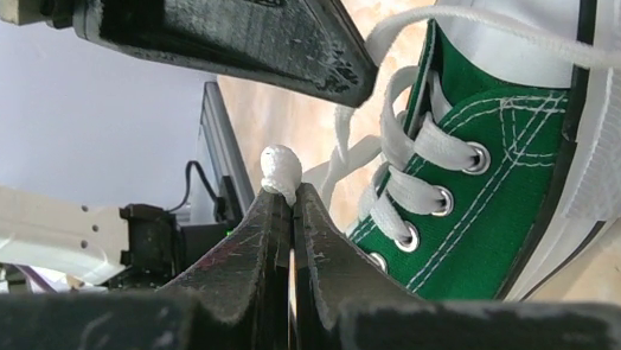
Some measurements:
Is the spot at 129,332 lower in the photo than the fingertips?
Yes.
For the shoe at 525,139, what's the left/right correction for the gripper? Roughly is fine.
About 6 centimeters to the right, I think.
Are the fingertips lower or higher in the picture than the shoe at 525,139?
In the picture, the fingertips appear lower than the shoe at 525,139.
